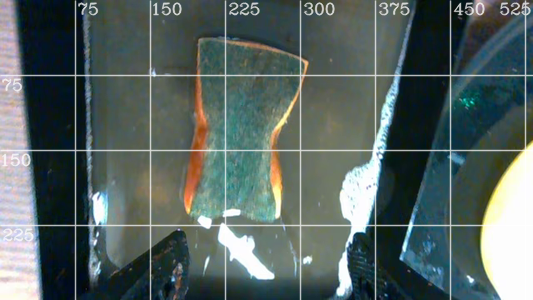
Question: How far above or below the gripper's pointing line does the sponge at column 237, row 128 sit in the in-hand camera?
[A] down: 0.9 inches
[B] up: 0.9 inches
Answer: [B] up: 0.9 inches

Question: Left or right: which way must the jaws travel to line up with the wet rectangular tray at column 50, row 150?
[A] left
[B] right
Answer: [A] left

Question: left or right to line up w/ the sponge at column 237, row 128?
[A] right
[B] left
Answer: [B] left

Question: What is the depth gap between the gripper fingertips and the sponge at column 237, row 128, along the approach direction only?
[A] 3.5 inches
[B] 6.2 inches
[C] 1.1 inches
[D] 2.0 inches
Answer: [D] 2.0 inches

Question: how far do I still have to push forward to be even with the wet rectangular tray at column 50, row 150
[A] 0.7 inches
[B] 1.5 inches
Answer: [B] 1.5 inches

